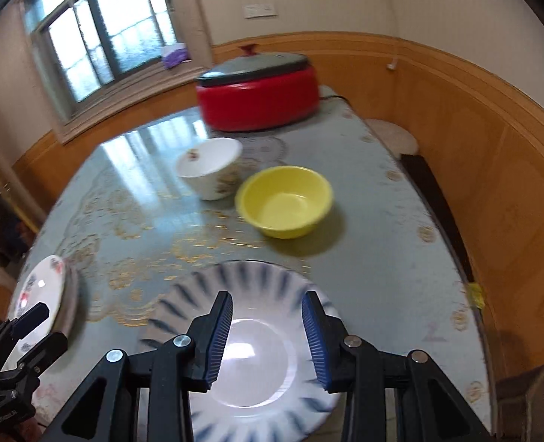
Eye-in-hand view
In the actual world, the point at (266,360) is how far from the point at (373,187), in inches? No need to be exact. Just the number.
11
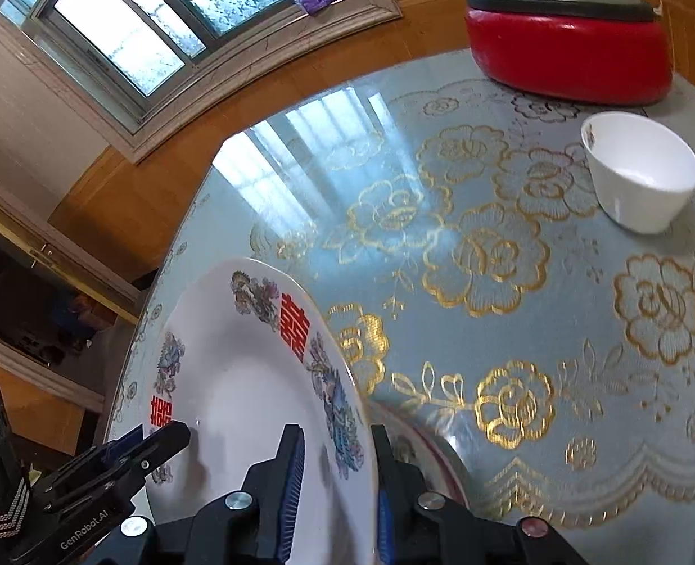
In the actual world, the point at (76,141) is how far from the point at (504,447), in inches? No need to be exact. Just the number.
82
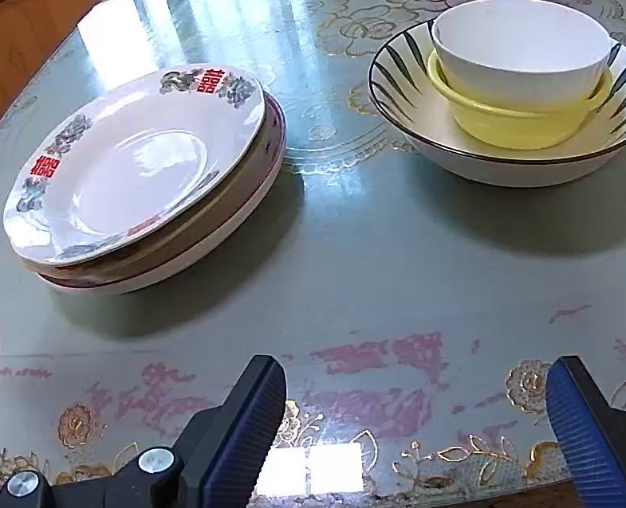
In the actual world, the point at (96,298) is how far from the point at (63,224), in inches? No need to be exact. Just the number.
2
